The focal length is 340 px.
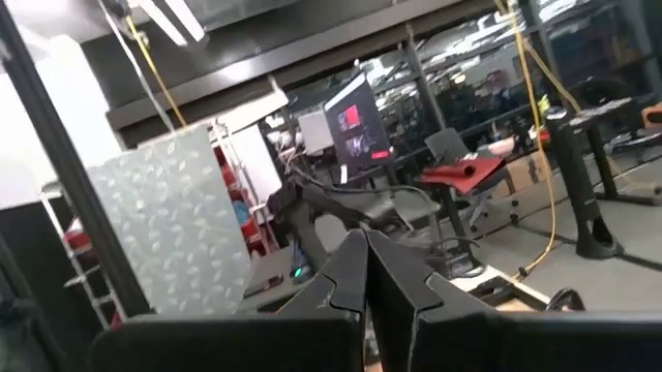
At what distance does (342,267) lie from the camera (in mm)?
76

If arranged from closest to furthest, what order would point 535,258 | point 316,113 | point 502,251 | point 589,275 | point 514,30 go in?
point 589,275 < point 535,258 < point 502,251 < point 316,113 < point 514,30

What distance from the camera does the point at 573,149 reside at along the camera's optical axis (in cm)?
215.2

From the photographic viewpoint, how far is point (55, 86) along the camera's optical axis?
9.158 feet

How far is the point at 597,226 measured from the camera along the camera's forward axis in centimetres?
219.2

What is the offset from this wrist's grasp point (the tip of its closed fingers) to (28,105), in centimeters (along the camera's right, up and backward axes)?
(-55.6, 15.9, -47.6)

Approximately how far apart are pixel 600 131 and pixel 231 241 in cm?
315.3

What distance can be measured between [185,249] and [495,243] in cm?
245.2

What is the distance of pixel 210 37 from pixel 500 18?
10.156 feet

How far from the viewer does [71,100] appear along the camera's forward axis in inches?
113.60

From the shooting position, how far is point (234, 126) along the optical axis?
3329 millimetres

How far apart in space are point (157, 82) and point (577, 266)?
3799 millimetres

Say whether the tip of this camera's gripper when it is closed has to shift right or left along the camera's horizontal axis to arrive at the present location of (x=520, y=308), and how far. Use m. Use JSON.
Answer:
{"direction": "right", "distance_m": 0.368}

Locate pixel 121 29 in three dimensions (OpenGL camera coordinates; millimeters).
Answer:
(-1894, 1367, -2902)

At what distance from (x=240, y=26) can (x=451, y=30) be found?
222.3 cm

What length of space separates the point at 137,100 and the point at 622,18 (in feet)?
17.49

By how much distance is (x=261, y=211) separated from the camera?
8.292ft

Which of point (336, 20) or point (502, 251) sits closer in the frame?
point (502, 251)

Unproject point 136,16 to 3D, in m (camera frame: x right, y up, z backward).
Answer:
(-1.804, 1.515, -2.962)

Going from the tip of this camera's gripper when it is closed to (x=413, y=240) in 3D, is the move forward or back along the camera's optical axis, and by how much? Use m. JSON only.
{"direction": "forward", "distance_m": 0.399}

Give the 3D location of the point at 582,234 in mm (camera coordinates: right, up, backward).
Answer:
(1629, -323, -2213)

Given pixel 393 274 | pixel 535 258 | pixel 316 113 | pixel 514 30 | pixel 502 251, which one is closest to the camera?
pixel 393 274

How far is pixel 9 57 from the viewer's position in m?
0.58

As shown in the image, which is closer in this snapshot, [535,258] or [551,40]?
[535,258]

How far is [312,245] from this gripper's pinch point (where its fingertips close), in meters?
0.60

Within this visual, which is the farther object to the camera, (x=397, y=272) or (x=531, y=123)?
(x=531, y=123)

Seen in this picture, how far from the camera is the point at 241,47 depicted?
11.023 ft
